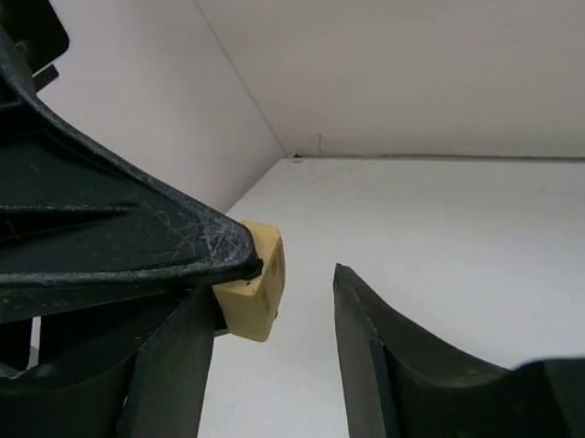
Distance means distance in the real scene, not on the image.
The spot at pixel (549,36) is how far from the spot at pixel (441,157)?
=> Approx. 23.8 centimetres.
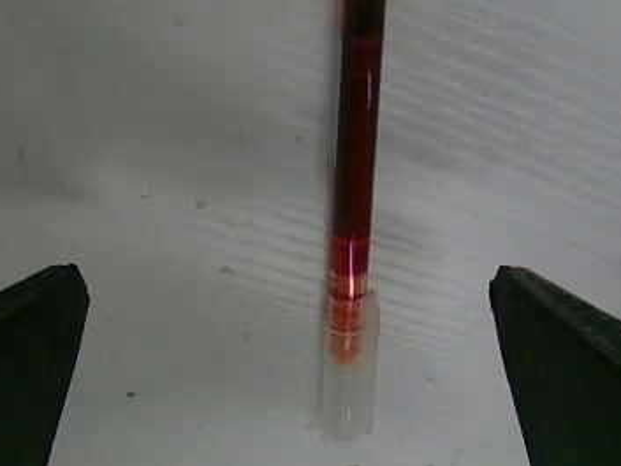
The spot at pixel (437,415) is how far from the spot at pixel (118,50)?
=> Approx. 13.5 centimetres.
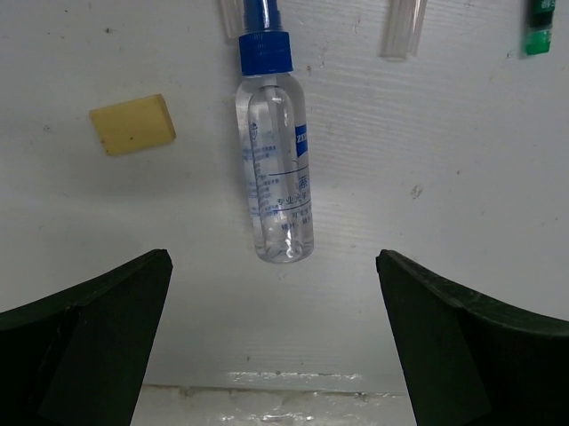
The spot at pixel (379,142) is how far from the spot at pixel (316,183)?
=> Approx. 4.0 centimetres.
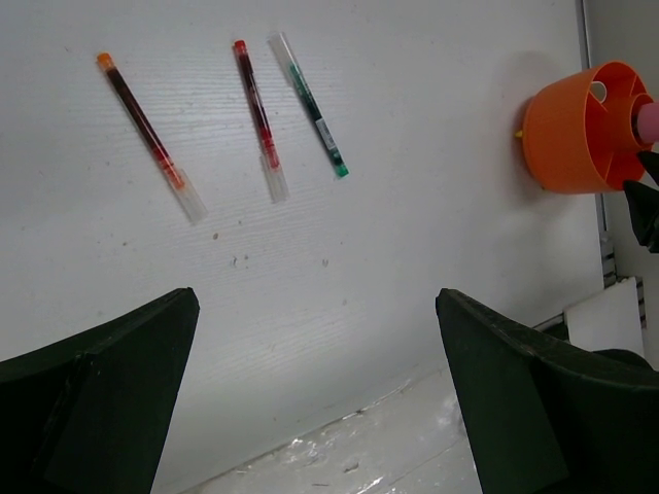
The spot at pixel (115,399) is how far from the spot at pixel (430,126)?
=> Approx. 43.1 centimetres.
